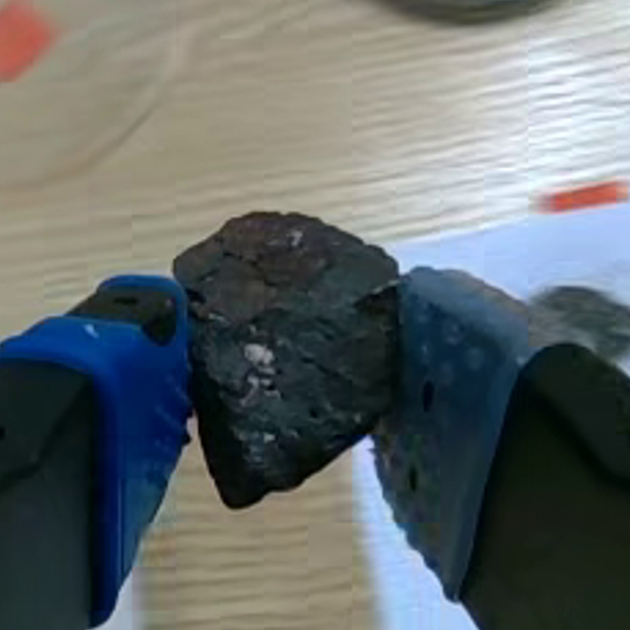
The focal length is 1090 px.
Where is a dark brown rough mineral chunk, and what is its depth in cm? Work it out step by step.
Location: (290, 295)
Endpoints: (277, 212), (313, 471)
Apparent span = sqrt((313 - 277)^2 + (471 - 212)^2) = 261 px
True span: about 3.2 cm
Distance = focal length * true span / apparent span = 1090 * 3.2 / 261 = 13.4 cm
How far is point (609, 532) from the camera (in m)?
0.10
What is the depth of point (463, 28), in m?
0.28
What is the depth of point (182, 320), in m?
0.13
